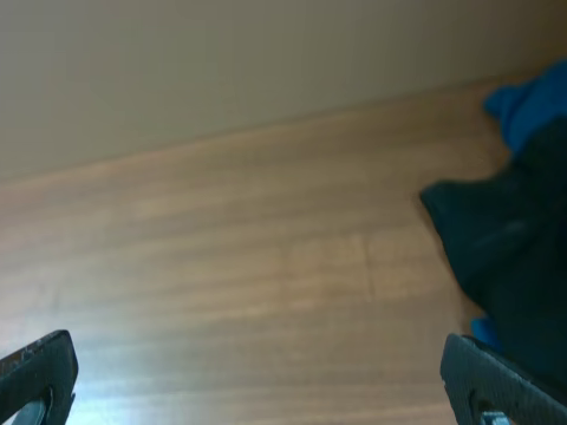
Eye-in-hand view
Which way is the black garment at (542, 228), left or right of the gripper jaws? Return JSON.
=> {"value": "right"}
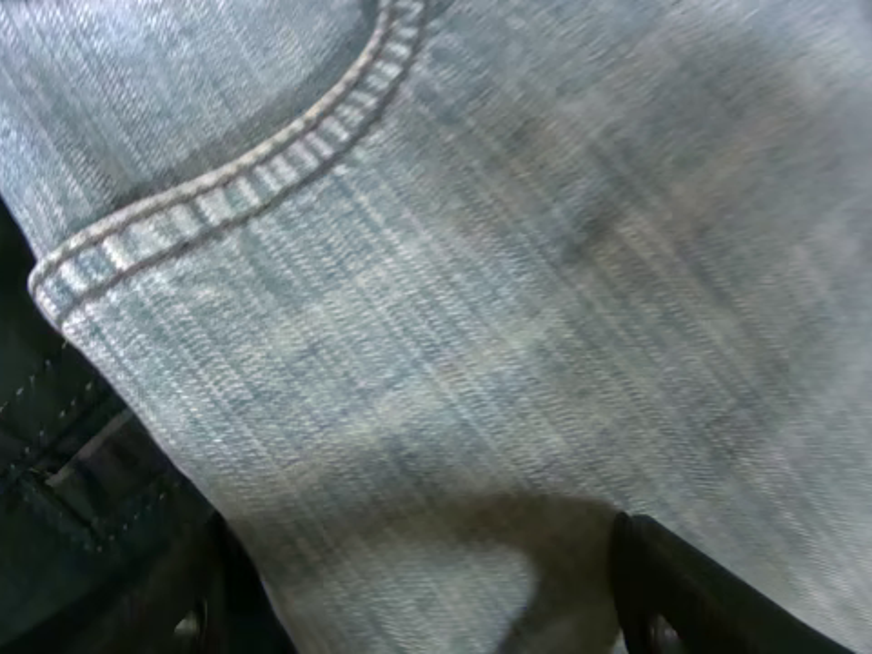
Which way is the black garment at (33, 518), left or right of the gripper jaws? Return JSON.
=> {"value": "left"}
